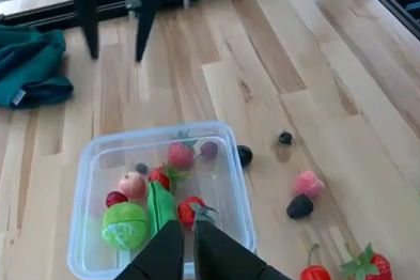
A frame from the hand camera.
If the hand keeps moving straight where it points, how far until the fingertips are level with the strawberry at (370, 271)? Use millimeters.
Roughly 171mm ahead of the tips.
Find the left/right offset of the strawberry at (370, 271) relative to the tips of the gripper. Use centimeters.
Approximately 18.0cm to the right.
